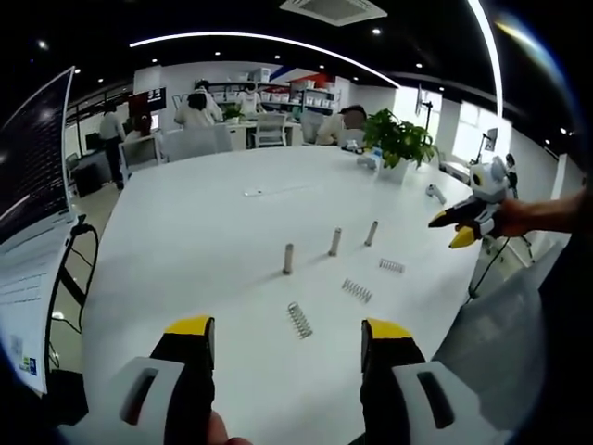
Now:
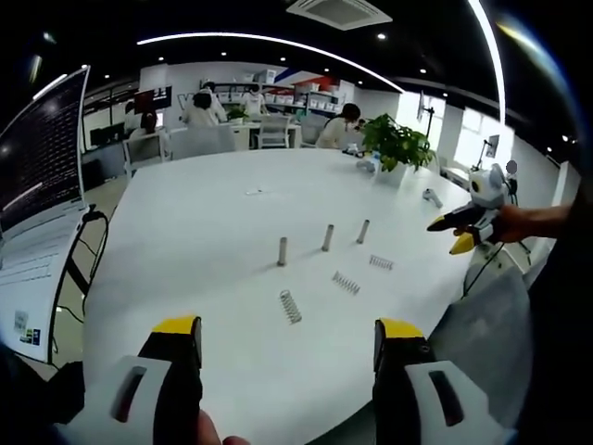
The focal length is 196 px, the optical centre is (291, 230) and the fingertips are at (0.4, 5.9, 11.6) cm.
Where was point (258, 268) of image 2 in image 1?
[261, 277]
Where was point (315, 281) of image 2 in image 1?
[324, 290]
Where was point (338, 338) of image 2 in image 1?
[352, 351]
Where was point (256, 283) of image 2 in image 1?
[260, 293]
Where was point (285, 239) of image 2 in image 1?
[291, 246]
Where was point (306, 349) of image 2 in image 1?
[318, 364]
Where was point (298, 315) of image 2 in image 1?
[309, 329]
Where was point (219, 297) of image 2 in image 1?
[221, 310]
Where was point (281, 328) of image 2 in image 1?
[290, 343]
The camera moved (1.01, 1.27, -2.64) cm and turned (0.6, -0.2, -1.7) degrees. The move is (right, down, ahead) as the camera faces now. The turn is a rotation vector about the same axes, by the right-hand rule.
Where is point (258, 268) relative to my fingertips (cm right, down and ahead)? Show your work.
In image 1: (261, 277)
Lens distortion: too large to triangulate
Depth ≈ 34.4 cm
Right of the camera ≈ -6.0 cm
Down from the camera ≈ 6.7 cm
From the fingertips = (right, down, depth) - fingertips = (-6.0, 6.7, 34.4) - (0.4, 5.9, 11.6) = (-6.4, 0.8, 22.8) cm
If I closed now, would that point be between the fingertips? no
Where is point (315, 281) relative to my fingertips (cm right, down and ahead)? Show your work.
In image 1: (324, 290)
Lens distortion: too large to triangulate
Depth ≈ 33.1 cm
Right of the camera ≈ 4.2 cm
Down from the camera ≈ 8.8 cm
From the fingertips = (right, down, depth) - fingertips = (4.2, 8.8, 33.1) - (0.4, 5.9, 11.6) = (3.8, 2.9, 21.5) cm
If I closed now, would that point be between the fingertips? no
